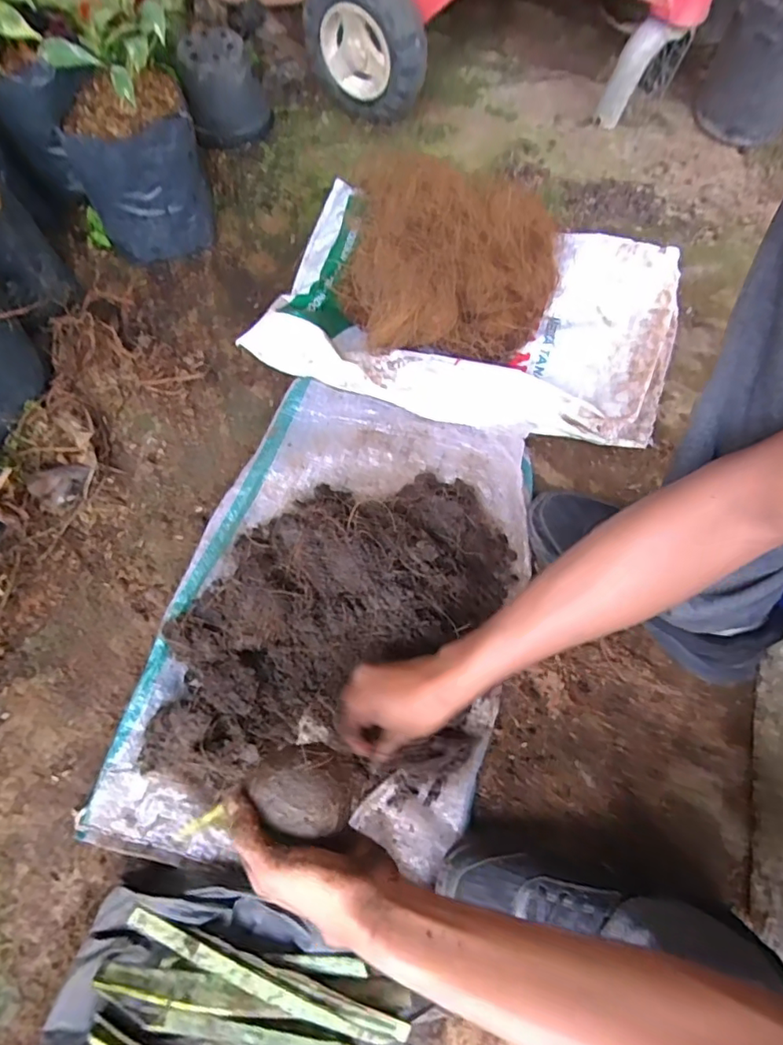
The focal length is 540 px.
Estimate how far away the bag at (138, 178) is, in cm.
69.0
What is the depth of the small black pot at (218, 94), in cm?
80.3
